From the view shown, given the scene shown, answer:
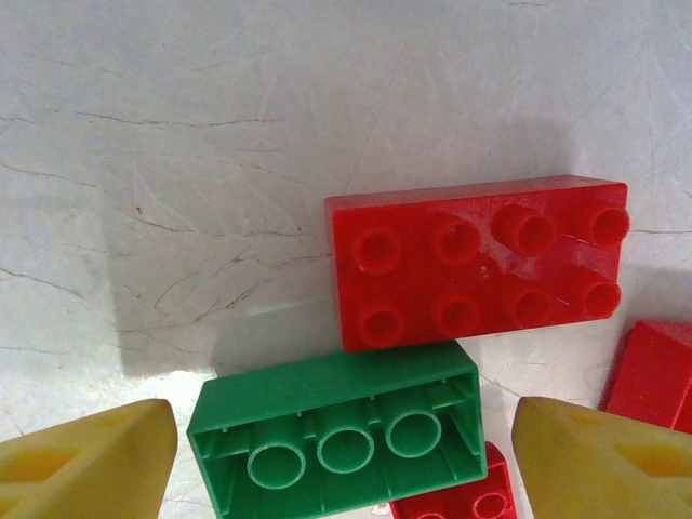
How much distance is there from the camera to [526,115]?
10.1cm

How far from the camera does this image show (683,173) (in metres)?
0.110

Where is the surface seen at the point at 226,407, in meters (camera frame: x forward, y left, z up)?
(0.093, 0.025, -0.032)

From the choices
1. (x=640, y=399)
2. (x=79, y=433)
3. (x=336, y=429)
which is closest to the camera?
(x=79, y=433)

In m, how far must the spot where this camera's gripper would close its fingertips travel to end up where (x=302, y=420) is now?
0.012

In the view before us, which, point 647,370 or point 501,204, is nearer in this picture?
point 501,204

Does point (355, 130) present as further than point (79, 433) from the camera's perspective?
Yes

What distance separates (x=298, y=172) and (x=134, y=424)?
0.202 feet

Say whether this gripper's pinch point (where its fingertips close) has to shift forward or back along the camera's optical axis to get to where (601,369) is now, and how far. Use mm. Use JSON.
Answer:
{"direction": "forward", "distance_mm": 32}

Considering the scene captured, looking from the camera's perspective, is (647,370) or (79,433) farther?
(647,370)

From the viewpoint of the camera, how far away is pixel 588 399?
128mm

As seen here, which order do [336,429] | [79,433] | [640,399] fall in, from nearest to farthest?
1. [79,433]
2. [336,429]
3. [640,399]

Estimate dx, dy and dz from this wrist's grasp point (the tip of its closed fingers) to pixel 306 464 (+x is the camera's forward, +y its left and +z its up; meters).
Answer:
(0.010, 0.009, -0.014)

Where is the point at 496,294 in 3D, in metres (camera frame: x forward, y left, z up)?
(0.093, -0.034, -0.007)

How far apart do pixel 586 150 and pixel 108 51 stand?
11.2 cm

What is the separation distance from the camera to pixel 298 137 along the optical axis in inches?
3.80

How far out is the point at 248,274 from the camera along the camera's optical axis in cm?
10.4

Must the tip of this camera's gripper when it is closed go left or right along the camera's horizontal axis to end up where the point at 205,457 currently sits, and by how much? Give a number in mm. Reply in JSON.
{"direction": "left", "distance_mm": 29}

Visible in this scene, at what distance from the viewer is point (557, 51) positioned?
9.8 centimetres

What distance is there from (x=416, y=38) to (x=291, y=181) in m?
0.042

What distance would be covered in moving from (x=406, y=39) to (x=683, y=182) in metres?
0.083

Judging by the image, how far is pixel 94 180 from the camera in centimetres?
9.4

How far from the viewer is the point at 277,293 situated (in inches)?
4.19

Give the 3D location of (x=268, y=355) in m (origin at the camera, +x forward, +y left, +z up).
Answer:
(0.111, 0.019, -0.025)

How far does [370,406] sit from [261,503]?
0.034 meters

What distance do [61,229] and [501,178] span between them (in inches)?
4.13

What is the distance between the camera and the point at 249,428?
0.096 metres
